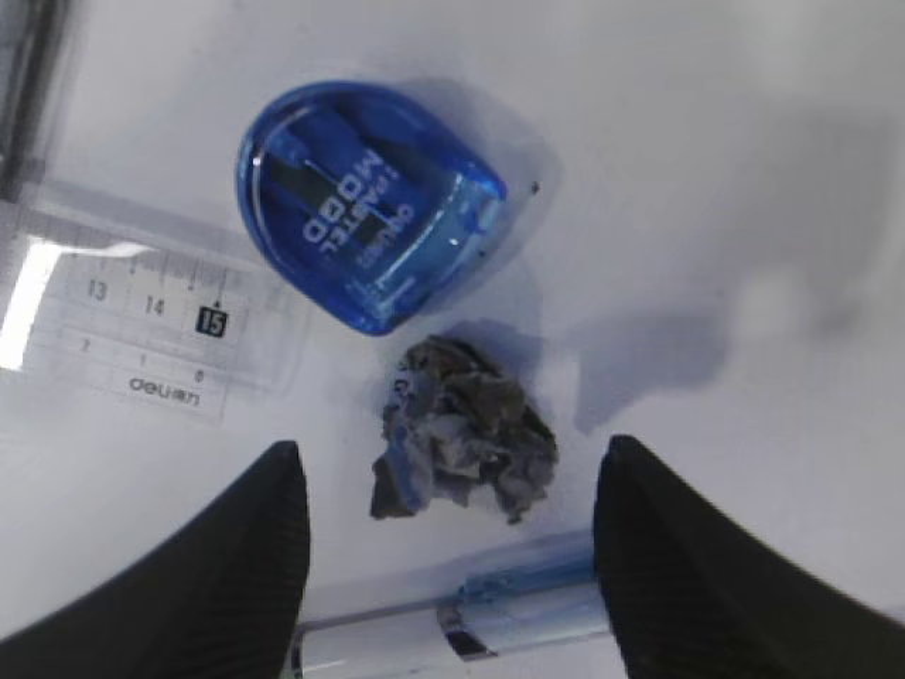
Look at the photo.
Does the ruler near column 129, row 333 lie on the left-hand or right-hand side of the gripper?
Left, judging by the image.

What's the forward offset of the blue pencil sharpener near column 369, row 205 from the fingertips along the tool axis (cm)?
0.9 cm from the fingertips.

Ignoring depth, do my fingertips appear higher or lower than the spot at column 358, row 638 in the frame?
The fingertips are higher in the frame.

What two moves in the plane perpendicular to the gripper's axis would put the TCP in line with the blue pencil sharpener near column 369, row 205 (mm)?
Shift 12 mm to the left and 43 mm up.

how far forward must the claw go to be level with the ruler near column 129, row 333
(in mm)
15 mm.

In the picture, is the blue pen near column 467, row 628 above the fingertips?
No.

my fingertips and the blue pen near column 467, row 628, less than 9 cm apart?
yes

